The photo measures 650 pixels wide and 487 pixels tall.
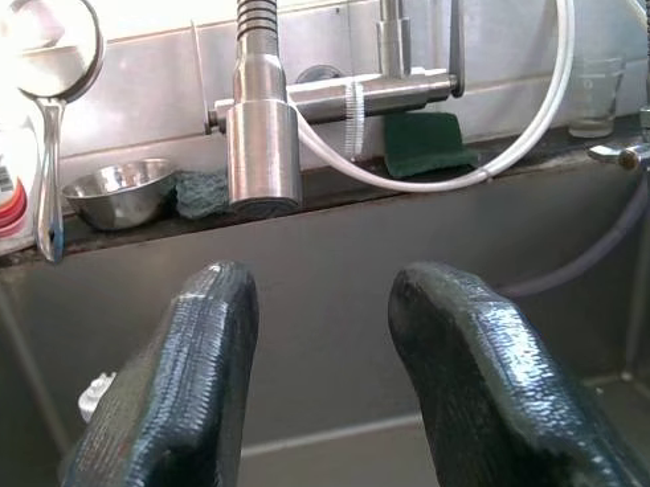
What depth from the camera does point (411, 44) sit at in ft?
1.259

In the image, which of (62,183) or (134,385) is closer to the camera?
(134,385)

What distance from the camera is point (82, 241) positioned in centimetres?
37.6

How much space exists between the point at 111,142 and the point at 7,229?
0.103 metres

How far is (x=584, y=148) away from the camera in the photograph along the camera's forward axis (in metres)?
0.427

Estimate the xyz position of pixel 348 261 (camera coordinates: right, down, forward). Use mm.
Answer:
(18, 14, 414)

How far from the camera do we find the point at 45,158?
1.202 ft

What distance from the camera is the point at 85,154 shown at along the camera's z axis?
40.2 centimetres

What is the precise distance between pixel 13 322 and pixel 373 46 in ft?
1.119

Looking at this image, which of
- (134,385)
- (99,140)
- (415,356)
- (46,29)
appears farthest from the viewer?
(99,140)

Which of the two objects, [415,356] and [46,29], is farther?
[46,29]

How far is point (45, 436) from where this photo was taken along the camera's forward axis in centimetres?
40.4

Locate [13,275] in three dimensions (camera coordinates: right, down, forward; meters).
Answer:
(-0.226, 0.023, 0.366)

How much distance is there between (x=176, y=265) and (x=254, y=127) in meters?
0.244

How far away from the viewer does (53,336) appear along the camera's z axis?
390 mm

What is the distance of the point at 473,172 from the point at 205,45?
0.725 feet

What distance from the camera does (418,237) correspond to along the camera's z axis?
41.7cm

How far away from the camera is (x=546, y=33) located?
438 millimetres

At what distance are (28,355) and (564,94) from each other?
18.68 inches

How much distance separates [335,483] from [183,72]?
35.8 centimetres

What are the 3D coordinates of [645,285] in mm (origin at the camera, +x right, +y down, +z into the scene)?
(272, 35, 462)

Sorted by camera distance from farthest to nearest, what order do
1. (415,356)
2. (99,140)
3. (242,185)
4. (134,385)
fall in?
(99,140) > (242,185) > (415,356) > (134,385)
